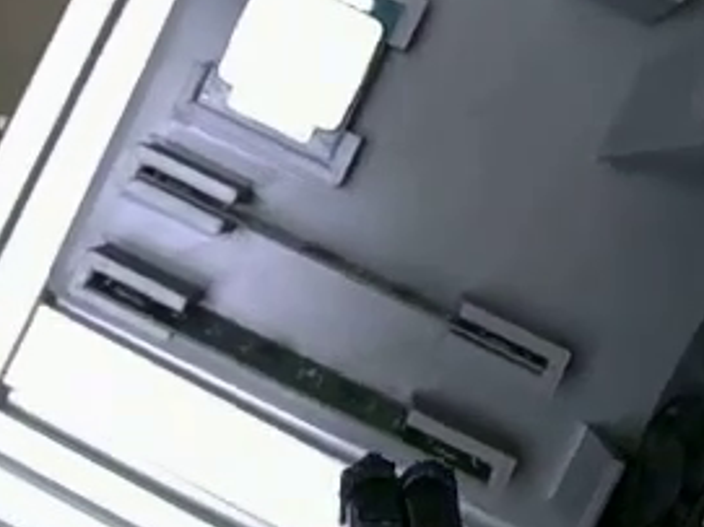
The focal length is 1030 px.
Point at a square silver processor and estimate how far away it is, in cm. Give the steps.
Position in the image: (305, 40)
Edges: (236, 24), (364, 82)
Apparent size = √((364 - 236)² + (82 - 24)²) = 141 px
Real size ≈ 4.3 cm
Depth = focal length × real size / apparent size = 1030 × 4.3 / 141 = 31.4 cm
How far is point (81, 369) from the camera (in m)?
0.34
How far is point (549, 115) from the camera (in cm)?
32.0
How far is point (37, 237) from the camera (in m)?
0.34
